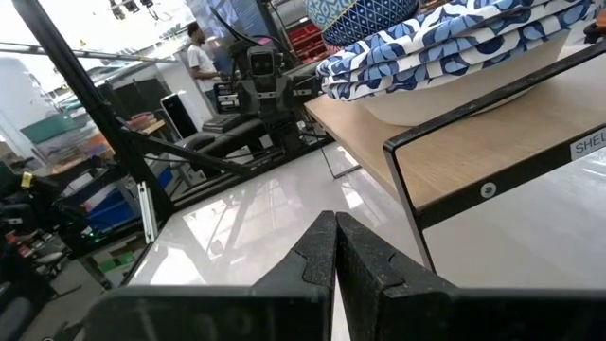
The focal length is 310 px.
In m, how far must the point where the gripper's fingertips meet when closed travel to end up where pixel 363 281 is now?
0.040

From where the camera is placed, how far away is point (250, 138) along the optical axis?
111.6cm

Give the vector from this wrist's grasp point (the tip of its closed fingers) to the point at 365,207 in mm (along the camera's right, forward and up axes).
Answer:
(73, 326, -32)

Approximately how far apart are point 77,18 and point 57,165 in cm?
215.5

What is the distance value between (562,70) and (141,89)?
3.868 metres

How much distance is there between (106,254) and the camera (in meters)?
0.722

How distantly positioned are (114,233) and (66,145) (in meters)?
1.789

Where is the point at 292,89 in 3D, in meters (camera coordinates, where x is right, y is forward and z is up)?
(-0.027, 0.584, 0.156)

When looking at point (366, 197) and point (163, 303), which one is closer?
point (163, 303)

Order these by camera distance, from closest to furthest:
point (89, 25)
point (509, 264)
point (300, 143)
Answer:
point (509, 264) → point (300, 143) → point (89, 25)

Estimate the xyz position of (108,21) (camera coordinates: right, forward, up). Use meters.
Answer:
(-2.196, 3.372, 1.669)

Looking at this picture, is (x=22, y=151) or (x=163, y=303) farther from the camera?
(x=22, y=151)

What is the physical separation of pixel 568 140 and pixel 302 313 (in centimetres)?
16.4

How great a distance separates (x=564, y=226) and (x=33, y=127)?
8.769 ft

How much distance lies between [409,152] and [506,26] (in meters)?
0.078

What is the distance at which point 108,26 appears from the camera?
339.0 cm

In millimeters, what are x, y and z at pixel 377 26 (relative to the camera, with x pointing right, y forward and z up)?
(77, 332, 157)

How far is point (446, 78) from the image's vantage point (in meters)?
0.170

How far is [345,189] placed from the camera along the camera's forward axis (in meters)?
0.504

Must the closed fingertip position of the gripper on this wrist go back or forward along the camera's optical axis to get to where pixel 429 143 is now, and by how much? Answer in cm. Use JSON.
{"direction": "forward", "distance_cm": 7.3}

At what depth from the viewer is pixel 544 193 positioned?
31.8cm

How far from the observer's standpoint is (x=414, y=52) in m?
0.169

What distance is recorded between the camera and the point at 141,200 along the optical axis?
705 millimetres

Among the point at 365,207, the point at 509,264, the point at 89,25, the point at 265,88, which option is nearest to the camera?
the point at 509,264

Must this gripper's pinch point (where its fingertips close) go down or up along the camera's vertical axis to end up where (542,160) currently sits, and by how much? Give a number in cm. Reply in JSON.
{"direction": "up", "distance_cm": 2.4}

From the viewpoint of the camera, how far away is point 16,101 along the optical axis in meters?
2.588

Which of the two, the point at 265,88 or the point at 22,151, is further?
the point at 22,151
